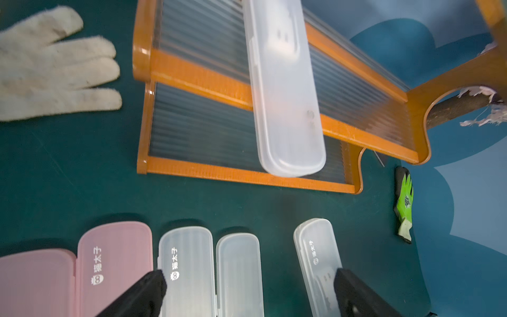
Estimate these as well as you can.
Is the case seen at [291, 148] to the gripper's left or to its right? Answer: right
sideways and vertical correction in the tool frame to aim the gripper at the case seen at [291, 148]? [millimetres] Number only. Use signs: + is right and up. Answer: [37, 35]
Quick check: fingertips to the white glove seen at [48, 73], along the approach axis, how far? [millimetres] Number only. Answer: 179
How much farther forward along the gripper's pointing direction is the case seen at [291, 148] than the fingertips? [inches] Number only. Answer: 3
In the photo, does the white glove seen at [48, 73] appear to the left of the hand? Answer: yep
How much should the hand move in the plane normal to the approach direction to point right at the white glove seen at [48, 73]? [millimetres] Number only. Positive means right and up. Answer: [-242, 92]
